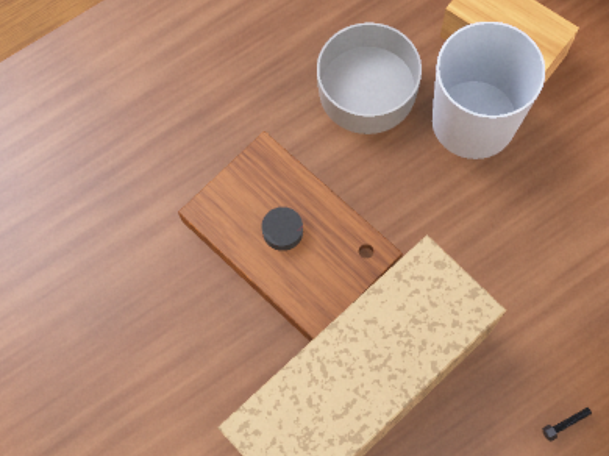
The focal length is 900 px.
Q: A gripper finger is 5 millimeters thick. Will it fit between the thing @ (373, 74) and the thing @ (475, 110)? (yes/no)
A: yes
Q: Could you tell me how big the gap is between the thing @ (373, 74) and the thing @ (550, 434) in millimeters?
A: 167
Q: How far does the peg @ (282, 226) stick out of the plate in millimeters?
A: 7
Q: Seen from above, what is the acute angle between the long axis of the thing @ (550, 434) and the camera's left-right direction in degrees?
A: 29
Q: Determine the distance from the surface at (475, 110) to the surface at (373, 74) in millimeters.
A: 56
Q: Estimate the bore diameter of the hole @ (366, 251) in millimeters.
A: 7
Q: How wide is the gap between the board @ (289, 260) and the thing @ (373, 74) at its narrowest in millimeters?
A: 32
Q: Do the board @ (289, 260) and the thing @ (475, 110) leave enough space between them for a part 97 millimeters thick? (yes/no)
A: no
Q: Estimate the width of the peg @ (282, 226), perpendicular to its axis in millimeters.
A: 20
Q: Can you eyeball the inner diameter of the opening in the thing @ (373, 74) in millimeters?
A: 50
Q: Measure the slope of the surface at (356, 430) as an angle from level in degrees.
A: 0
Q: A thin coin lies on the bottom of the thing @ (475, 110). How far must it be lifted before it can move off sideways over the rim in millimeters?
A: 48
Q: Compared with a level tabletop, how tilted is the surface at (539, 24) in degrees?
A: 0
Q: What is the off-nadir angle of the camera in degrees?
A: 20
